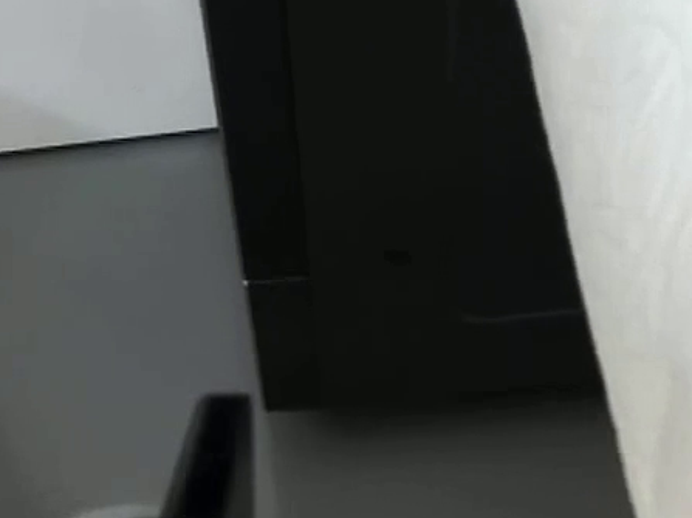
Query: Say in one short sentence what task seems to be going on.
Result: The task isn't clear from this view, which mostly shows a plain black object up close.
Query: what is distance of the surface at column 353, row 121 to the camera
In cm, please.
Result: around 43.7 centimeters
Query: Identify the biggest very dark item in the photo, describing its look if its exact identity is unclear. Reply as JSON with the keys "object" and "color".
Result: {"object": "large box-like item with straight edges", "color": "black"}
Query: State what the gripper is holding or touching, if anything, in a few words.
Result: Nothing that can be seen
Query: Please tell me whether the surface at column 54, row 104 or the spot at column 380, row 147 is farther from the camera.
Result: the surface at column 54, row 104
